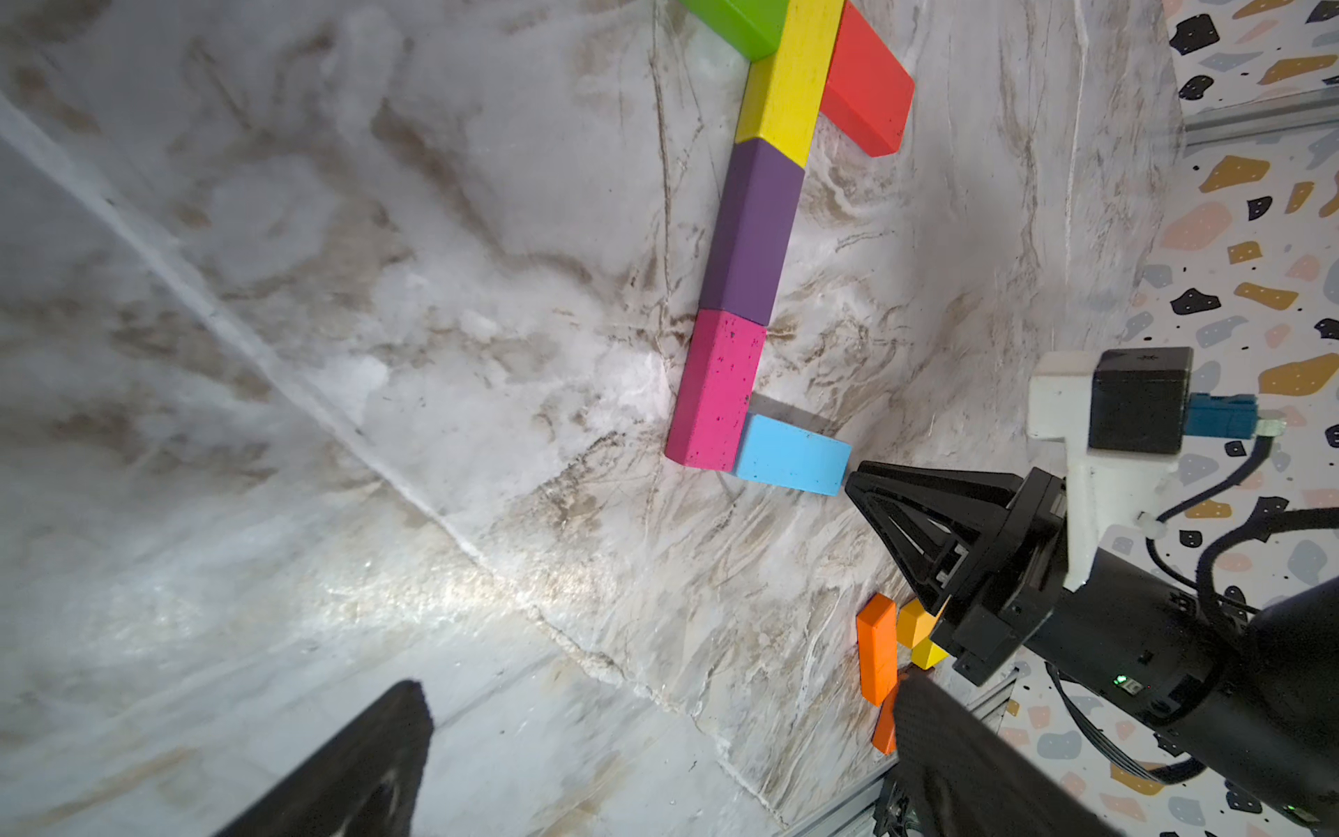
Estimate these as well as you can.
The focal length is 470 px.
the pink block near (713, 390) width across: 3.1 cm.
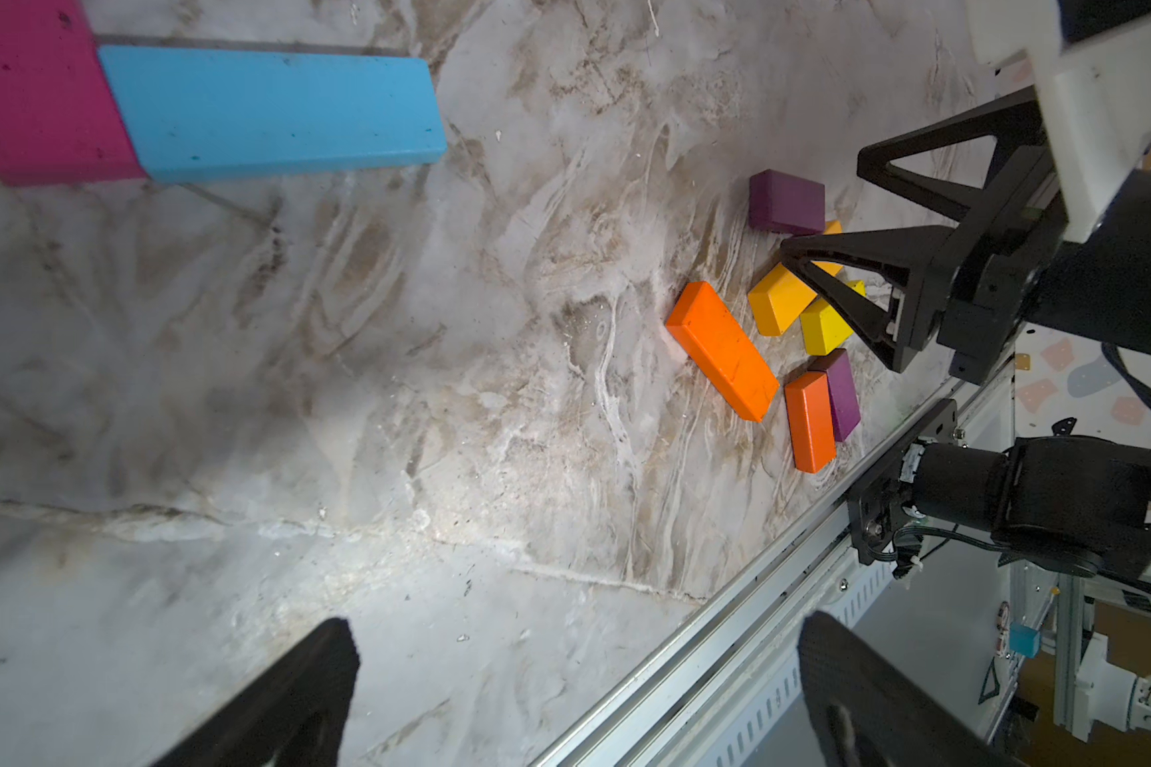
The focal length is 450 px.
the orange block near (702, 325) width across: 3.4 cm.
